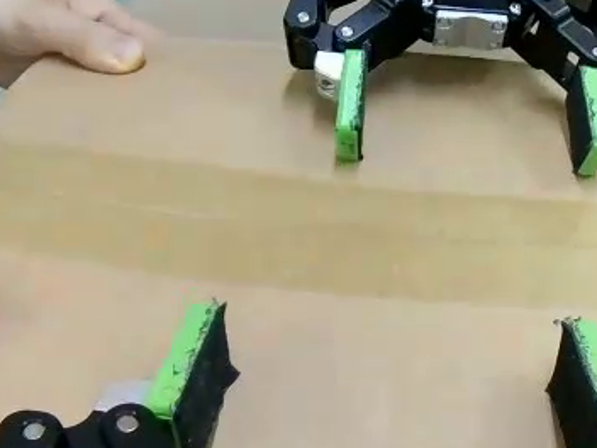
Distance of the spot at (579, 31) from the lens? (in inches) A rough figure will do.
about 9 inches
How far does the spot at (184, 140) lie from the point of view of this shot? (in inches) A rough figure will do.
about 9 inches
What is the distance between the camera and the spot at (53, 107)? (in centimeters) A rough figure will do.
about 24 centimeters
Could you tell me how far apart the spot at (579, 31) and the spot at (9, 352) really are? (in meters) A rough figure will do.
about 0.23 meters
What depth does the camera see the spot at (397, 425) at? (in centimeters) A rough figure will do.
about 14 centimeters
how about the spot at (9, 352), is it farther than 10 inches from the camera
no
